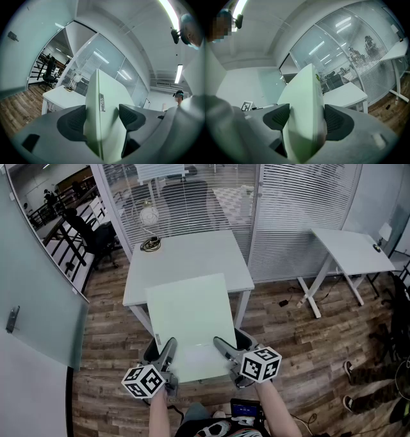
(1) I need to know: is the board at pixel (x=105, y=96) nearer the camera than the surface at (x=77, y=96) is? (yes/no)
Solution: Yes
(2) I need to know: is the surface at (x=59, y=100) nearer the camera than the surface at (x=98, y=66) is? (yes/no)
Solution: Yes
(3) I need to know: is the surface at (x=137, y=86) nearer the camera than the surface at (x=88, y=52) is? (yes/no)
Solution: No
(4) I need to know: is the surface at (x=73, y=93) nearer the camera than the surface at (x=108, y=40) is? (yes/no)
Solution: Yes
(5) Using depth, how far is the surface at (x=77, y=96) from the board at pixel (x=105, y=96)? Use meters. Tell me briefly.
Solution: Somewhere around 0.814 metres.
